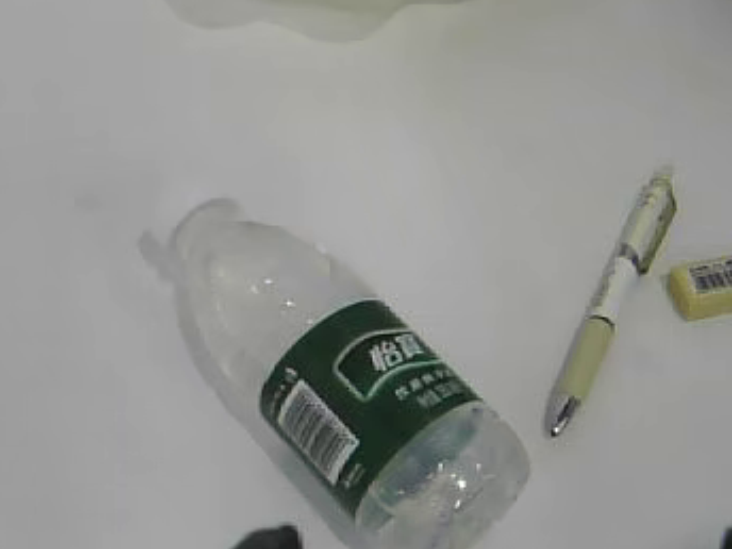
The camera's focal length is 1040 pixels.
nearer the camera, point <122, 426> or point <343, 390>:
point <343, 390>
lens-to-point <530, 5> distance (mm):
531
point <284, 318> distance from viewpoint (mm):
363
point <728, 3> to point <473, 201> depth separation (mm):
75
est. distance point <530, 5> to point <511, 54> (mm):
38
point <511, 54> distance from viewpoint (mm):
510
measured distance point <473, 201> to point <728, 3> (mm):
192
